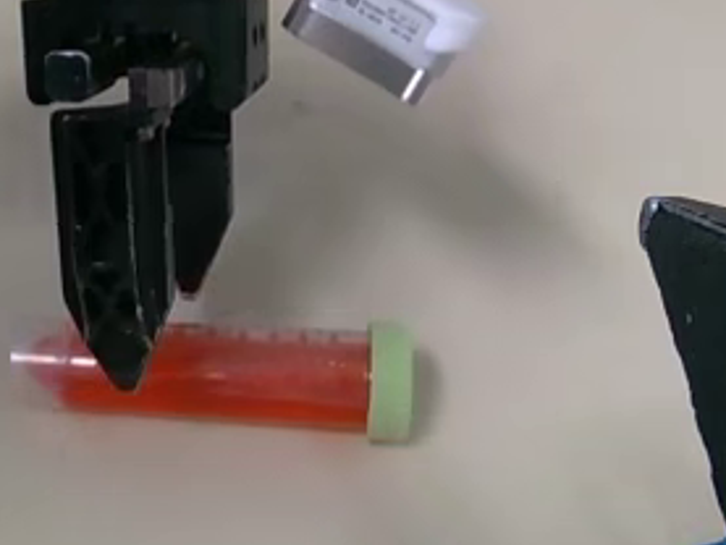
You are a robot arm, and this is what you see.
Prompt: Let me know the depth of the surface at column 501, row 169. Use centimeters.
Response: 41.8 centimeters

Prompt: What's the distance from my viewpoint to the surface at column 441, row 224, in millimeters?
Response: 386 millimeters

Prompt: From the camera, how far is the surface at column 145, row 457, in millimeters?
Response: 295 millimeters

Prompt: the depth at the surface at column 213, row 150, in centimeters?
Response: 29.0 centimeters

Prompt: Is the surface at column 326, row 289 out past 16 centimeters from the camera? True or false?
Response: True

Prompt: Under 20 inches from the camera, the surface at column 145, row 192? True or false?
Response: True

